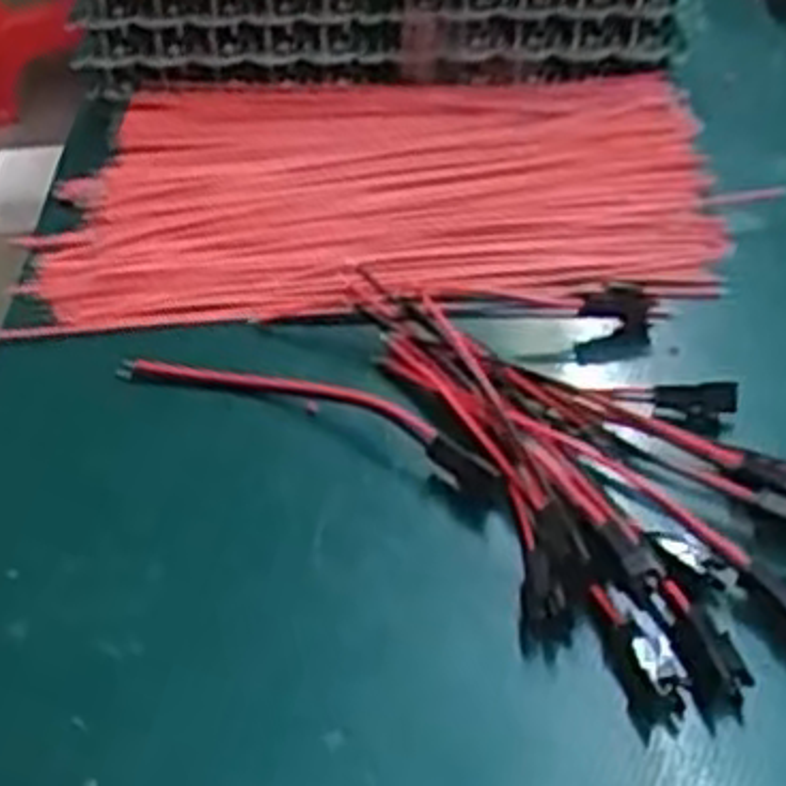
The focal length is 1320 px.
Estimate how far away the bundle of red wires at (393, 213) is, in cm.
38.6
